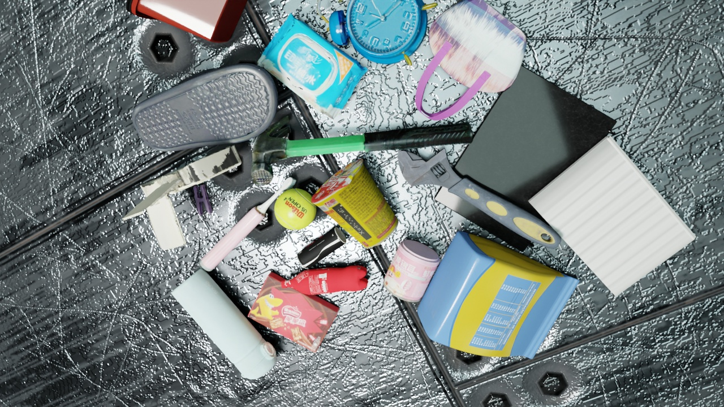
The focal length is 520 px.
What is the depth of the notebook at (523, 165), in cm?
77.1
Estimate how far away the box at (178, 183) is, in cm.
76.6
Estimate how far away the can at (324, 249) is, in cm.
84.1
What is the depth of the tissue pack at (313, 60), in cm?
75.8
